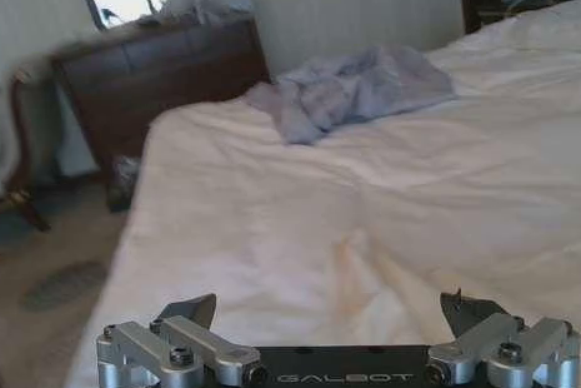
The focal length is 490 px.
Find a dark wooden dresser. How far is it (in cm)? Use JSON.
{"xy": [139, 71], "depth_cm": 279.5}
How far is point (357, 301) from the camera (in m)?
0.461
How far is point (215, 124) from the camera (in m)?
1.330
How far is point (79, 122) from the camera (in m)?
2.818
